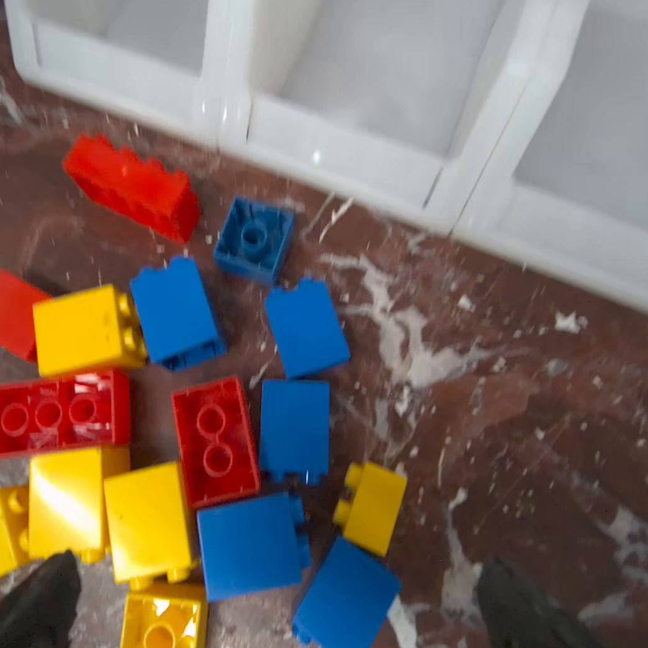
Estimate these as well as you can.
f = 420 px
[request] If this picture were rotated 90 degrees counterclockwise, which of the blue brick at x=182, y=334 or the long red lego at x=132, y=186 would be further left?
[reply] The long red lego.
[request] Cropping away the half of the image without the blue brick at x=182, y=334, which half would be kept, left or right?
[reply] Left.
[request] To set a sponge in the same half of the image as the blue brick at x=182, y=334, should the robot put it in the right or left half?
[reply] Left.
